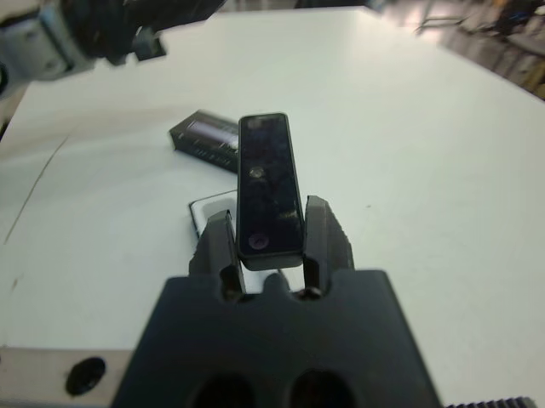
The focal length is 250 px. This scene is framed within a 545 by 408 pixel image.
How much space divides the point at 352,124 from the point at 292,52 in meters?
0.27

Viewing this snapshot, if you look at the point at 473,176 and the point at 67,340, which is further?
the point at 473,176

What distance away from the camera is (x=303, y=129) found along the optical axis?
12.85 inches

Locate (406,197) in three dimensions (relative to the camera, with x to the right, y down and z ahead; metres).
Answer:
(0.129, -0.021, 0.260)

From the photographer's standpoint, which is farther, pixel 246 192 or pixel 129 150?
pixel 129 150

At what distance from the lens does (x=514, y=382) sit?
15.9 cm

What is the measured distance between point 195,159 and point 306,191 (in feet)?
0.42

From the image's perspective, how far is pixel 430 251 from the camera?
0.722ft

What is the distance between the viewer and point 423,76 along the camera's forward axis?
470 mm

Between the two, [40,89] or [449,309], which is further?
[40,89]

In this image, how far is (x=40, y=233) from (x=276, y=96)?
0.32 m

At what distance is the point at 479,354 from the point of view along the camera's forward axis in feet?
0.56

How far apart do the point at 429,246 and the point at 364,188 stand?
3.26 inches

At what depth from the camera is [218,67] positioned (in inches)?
16.90

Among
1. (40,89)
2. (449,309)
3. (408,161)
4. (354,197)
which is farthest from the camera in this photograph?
(40,89)

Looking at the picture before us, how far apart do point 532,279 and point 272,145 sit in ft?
0.82

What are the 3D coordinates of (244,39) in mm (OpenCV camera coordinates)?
(-77, -377, 531)

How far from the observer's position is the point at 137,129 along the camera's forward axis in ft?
1.00

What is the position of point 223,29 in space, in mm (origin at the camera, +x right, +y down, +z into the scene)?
(-130, -425, 564)

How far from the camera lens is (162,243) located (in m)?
0.21

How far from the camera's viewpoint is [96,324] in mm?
168

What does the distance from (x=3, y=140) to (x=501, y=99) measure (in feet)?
2.37

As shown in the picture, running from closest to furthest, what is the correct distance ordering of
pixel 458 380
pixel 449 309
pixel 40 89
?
pixel 458 380, pixel 449 309, pixel 40 89
